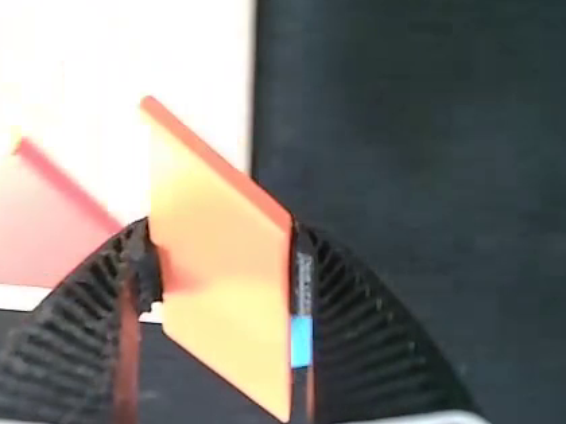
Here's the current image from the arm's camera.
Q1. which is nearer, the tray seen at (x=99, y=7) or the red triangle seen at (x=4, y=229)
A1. The tray is the nearer one.

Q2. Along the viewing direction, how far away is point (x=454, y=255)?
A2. Around 20.0 cm.

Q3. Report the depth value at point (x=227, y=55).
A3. I'd estimate 15.9 cm.

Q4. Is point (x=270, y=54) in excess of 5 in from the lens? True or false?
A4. True.

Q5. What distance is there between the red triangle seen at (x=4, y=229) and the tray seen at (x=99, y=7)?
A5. That's roughly 7.9 cm.

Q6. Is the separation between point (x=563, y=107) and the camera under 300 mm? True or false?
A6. True.

